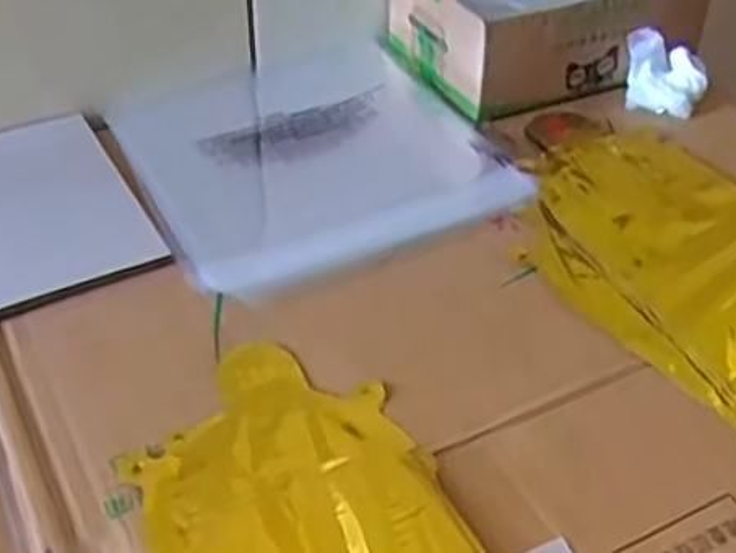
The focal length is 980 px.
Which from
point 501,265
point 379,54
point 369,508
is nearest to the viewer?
point 369,508

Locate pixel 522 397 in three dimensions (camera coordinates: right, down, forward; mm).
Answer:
(73, 57, 470)

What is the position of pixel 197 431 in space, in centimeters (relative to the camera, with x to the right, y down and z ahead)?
(-7.8, 7.1, 44.9)

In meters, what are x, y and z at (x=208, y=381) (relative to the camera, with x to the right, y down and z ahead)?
(-0.077, 0.051, 0.474)

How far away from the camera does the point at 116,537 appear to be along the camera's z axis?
1.344 ft

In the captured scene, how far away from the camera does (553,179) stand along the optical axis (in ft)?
1.95

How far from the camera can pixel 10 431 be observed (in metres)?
0.45

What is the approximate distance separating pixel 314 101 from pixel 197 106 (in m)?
0.08

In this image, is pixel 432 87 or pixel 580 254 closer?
pixel 580 254

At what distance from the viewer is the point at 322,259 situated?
0.55 metres

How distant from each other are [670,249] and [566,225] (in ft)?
0.19

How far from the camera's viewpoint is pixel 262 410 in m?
0.46

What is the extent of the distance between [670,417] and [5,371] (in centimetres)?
32.1

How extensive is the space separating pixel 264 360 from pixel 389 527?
4.58 inches

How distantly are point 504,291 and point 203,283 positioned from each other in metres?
0.16

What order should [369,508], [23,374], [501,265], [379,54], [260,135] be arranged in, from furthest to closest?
[379,54] → [260,135] → [501,265] → [23,374] → [369,508]

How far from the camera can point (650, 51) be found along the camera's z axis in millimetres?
666

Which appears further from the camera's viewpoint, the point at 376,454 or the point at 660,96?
the point at 660,96

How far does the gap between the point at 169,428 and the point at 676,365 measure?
24.6 cm

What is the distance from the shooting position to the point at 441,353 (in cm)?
48.8

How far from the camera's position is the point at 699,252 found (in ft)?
1.81

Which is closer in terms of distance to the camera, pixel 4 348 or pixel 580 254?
pixel 4 348

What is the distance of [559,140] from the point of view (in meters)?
0.63
